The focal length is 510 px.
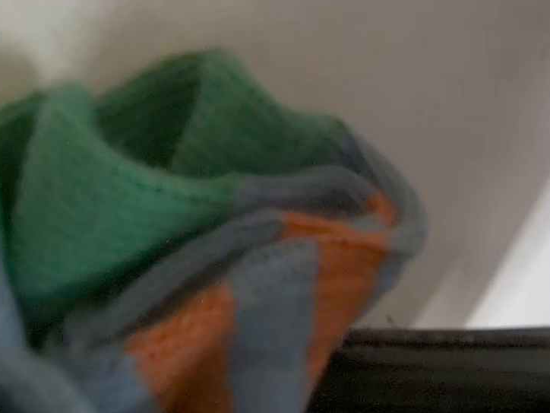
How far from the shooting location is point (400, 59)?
0.094 metres

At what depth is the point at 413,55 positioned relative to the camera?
0.314ft

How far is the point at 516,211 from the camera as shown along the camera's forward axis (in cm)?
14.0

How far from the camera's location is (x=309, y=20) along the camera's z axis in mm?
80

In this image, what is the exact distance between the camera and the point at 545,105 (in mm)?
128

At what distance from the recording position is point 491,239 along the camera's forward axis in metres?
0.138

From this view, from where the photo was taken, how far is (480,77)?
109mm

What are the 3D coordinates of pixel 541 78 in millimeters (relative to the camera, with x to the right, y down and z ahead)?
(59, -27, 122)

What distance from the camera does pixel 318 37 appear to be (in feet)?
0.269

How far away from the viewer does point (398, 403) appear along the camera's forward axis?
0.078m
